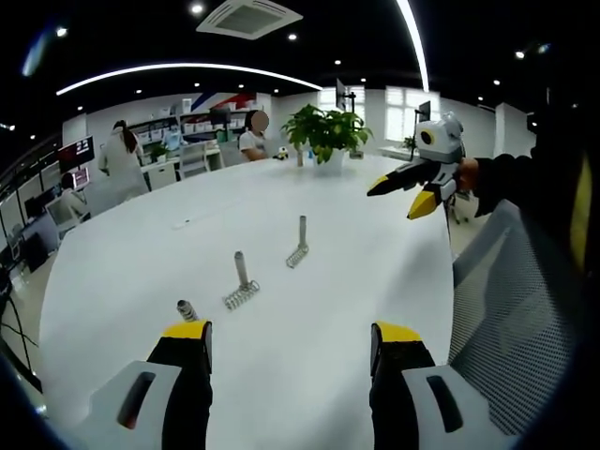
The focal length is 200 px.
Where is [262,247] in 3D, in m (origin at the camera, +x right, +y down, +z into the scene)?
(-0.061, 0.024, 0.360)

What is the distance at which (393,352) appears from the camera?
0.069 metres

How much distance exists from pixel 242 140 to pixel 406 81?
193.42 inches

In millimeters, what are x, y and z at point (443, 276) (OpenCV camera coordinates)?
(253, 72, 264)

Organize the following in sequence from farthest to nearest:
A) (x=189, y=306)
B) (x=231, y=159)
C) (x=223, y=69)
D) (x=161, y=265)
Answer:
1. (x=223, y=69)
2. (x=231, y=159)
3. (x=161, y=265)
4. (x=189, y=306)

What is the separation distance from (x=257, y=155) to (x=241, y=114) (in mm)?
4441

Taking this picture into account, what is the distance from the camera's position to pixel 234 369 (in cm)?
15.9

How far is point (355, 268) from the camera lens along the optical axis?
0.980 feet

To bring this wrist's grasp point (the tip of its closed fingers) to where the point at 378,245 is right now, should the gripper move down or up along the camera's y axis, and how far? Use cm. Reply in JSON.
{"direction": "up", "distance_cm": 3.7}

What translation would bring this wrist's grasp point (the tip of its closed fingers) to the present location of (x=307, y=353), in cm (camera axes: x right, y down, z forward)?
(0.9, 6.6, 6.3)

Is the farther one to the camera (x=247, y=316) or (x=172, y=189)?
(x=172, y=189)

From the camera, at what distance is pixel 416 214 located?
215 millimetres

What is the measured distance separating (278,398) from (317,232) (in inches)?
12.45

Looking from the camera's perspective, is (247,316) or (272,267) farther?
(272,267)

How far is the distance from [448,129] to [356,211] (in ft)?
1.063

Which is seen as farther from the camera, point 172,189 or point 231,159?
point 231,159

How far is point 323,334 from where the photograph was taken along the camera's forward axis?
20.0cm

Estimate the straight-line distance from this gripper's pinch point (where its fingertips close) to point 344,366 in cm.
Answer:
9.9

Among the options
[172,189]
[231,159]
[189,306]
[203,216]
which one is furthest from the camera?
[231,159]

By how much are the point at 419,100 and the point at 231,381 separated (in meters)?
5.834

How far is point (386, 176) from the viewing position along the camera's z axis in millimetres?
303

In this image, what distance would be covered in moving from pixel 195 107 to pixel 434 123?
6099 mm

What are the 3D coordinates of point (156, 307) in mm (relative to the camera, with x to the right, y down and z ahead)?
(-200, 105, 220)

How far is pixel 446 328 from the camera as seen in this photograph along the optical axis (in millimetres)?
178

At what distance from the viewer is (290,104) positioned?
5.751m

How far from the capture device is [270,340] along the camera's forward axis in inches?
7.63

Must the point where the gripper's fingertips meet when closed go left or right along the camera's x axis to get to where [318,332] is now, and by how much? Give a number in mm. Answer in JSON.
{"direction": "right", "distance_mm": 22}
